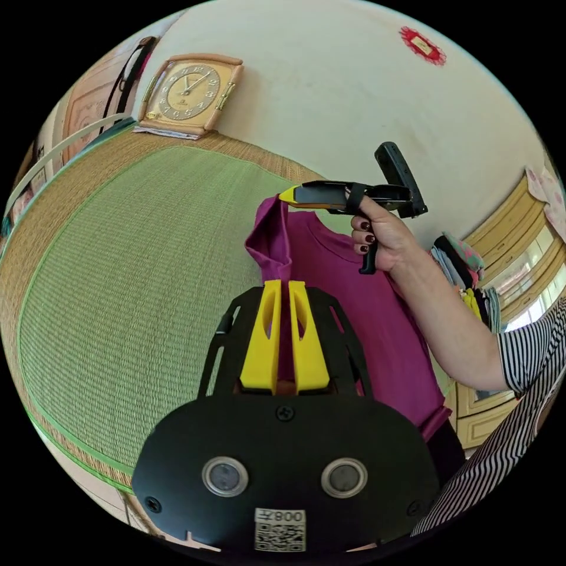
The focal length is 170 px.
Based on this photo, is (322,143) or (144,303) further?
(322,143)

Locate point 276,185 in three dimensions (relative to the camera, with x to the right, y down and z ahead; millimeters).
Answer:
(-33, -325, 464)

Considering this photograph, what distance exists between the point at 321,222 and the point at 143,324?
1.568ft

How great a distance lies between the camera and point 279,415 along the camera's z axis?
4.8cm

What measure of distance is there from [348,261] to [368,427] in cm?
45.5

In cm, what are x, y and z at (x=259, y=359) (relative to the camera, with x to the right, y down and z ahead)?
(-1.2, 3.2, 7.1)

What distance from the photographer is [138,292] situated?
0.565 feet

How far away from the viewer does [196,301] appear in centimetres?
21.1

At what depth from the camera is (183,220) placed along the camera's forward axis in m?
0.26

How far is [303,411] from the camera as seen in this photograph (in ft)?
0.15

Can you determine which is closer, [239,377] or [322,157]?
[239,377]

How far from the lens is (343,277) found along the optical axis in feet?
1.32

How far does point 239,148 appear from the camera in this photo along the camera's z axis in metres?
0.50

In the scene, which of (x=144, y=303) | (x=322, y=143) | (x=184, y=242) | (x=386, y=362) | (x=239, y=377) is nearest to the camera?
(x=239, y=377)

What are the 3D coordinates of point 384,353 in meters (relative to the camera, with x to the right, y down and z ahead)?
(0.240, 0.160, 0.348)

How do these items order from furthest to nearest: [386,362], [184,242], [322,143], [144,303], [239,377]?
1. [322,143]
2. [386,362]
3. [184,242]
4. [144,303]
5. [239,377]

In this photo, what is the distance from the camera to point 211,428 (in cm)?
4.0

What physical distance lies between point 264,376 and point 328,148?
914 mm

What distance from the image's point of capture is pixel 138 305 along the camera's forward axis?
167 millimetres

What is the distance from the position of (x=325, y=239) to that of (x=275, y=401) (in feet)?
1.44

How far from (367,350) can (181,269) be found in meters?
0.39

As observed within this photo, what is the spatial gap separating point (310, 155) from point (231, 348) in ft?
2.95
